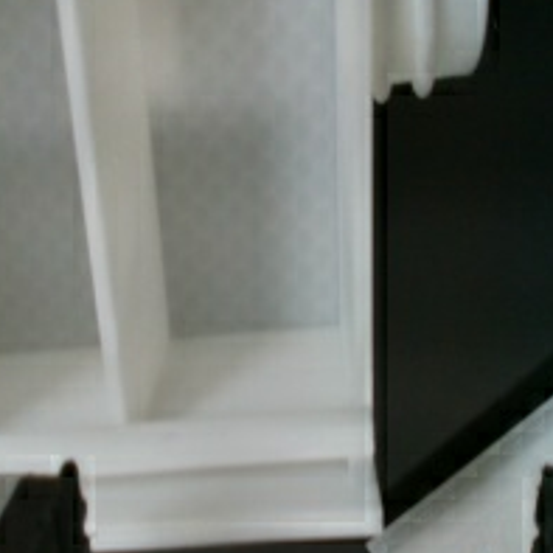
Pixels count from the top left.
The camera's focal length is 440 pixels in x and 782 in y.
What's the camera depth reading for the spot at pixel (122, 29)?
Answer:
130 millimeters.
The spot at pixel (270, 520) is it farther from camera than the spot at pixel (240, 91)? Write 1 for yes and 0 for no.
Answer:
0
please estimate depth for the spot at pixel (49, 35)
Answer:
137 millimeters.
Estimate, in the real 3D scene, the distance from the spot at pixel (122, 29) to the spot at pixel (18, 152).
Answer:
45 millimeters.
